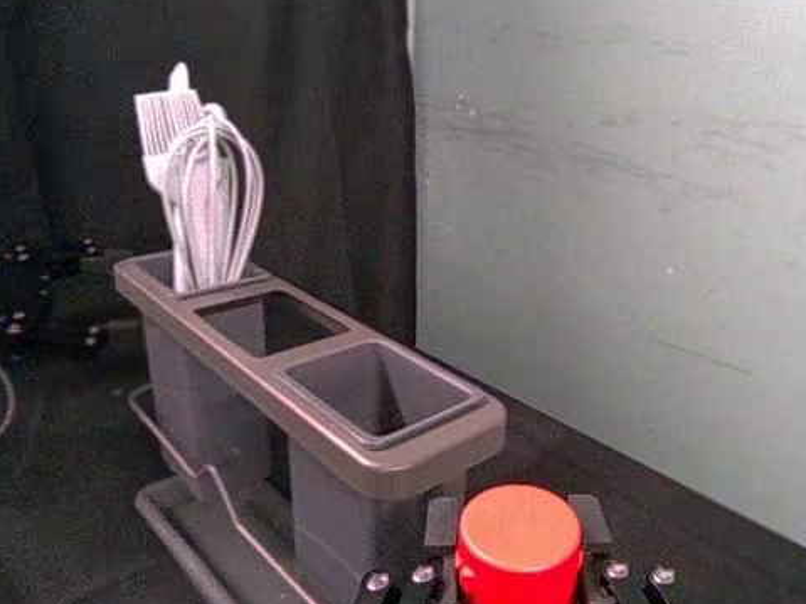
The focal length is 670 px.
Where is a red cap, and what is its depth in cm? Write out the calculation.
Position in the image: (520, 532)
Edges: (456, 563), (581, 563)
Span in the image = 581 - 456 = 125 px
True span: about 2.6 cm
Depth = focal length * true span / span in the image = 670 * 2.6 / 125 = 13.9 cm
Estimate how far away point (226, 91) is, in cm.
88.6
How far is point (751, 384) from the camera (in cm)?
71.5
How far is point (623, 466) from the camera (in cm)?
46.7
